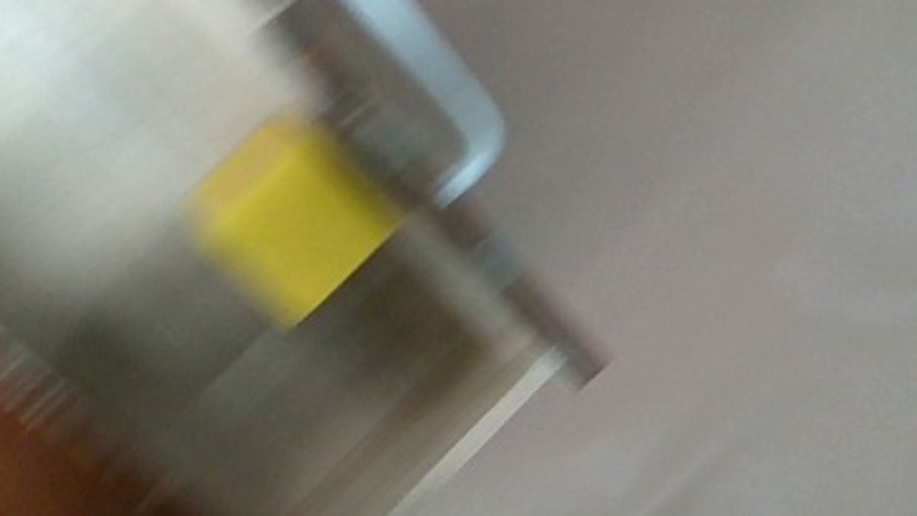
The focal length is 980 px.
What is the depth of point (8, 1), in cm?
34.7
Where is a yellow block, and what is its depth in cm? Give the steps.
Position in the image: (285, 220)
Edges: (229, 156), (348, 275)
Apparent size = sqrt((348 - 229)^2 + (275 - 156)^2) = 168 px
Actual size ≈ 6.6 cm
Depth = focal length * actual size / apparent size = 980 * 6.6 / 168 = 38.5 cm
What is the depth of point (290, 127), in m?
0.368
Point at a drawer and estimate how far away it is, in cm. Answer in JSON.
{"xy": [1, 164], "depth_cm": 36.3}
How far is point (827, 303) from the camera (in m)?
0.661
